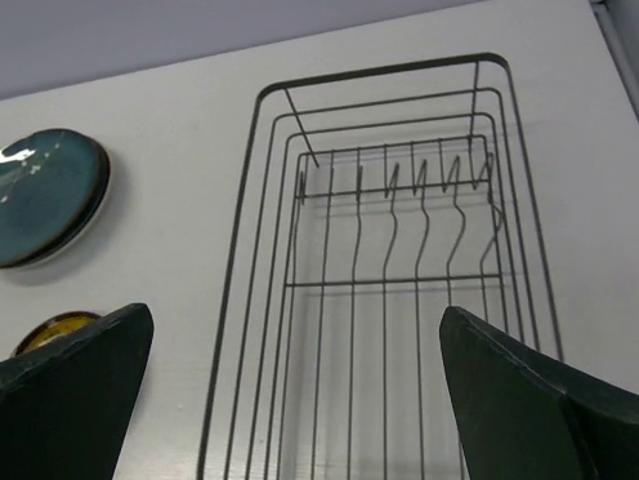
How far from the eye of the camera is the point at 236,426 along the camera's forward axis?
0.468 meters

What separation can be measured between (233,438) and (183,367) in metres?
0.094

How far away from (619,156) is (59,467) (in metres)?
0.571

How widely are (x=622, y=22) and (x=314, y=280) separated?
0.503 m

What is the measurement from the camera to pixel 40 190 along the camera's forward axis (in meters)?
0.658

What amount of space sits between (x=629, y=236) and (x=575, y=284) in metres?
0.073

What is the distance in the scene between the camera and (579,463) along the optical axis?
0.071m

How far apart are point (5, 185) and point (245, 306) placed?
40.2 cm

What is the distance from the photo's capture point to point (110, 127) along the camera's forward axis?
73.3cm

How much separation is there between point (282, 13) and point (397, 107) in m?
0.241

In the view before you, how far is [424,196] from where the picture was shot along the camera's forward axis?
21.52 inches

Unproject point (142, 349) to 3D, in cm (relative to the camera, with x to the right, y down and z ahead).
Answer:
(-5.0, 3.1, 14.2)

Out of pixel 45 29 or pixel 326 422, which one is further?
pixel 45 29

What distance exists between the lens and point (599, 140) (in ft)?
1.760

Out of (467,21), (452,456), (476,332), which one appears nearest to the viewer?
(476,332)

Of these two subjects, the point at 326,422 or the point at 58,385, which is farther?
the point at 326,422

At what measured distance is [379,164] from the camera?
23.02 inches

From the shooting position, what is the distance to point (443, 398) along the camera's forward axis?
0.436 m

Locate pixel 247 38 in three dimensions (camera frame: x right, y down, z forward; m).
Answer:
(-0.107, -0.302, 0.761)

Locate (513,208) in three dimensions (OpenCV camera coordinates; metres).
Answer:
(0.198, -0.032, 0.518)

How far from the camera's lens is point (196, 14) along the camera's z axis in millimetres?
729

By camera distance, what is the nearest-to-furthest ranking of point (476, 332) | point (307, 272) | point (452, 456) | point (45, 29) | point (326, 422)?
point (476, 332) < point (452, 456) < point (326, 422) < point (307, 272) < point (45, 29)

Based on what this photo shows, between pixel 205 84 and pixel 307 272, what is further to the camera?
pixel 205 84
